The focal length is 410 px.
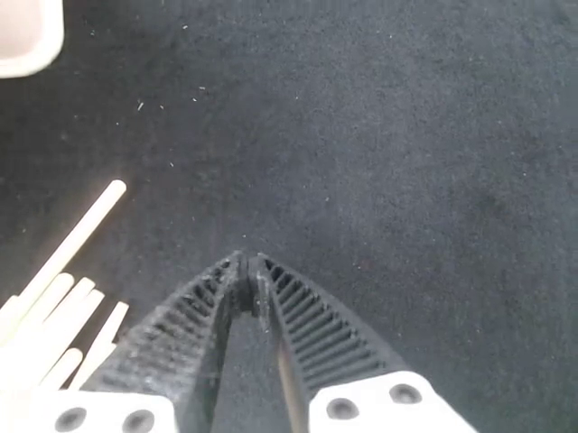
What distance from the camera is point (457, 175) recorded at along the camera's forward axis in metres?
0.164

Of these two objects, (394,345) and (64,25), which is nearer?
(394,345)

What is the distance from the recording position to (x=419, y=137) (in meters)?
0.167

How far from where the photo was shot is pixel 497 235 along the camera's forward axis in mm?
159

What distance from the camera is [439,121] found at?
0.553ft

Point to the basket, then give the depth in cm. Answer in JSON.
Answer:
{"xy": [27, 37], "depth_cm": 16.6}

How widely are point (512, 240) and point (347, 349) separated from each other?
0.100m

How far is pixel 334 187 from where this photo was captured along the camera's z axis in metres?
0.161

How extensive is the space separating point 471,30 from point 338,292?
0.417 ft

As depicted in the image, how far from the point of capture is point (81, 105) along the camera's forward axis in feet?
0.543

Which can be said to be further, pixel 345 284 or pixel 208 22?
pixel 208 22

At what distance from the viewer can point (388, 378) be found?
84mm

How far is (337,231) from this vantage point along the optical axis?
158 mm

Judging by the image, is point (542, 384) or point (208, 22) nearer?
point (542, 384)

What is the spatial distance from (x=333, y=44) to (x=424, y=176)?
68 mm

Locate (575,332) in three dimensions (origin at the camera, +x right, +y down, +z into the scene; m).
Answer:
(0.108, 0.045, 0.152)

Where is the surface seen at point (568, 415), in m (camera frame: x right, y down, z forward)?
(0.102, 0.074, 0.146)

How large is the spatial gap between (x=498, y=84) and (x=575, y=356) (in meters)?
0.110
